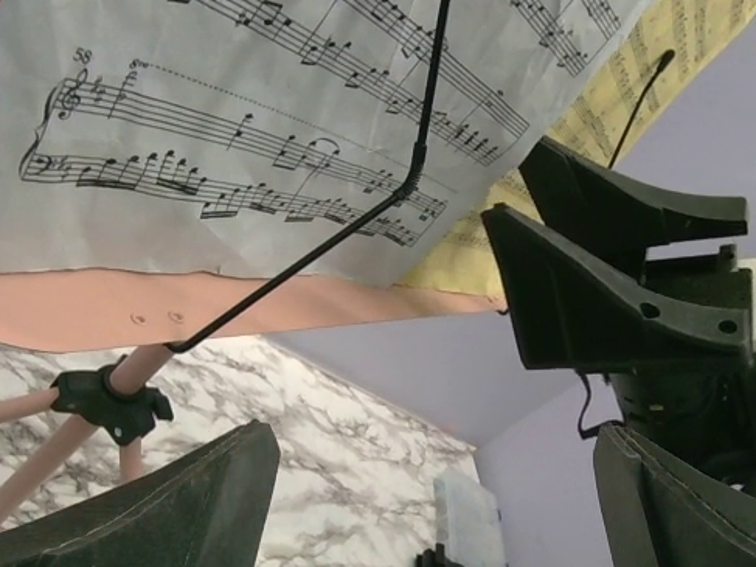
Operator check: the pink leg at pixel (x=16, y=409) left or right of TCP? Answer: Left
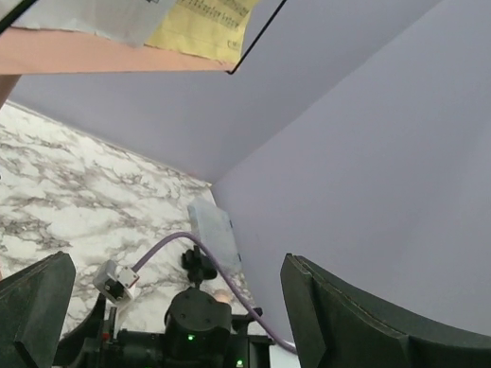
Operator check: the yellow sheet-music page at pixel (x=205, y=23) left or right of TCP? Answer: Right
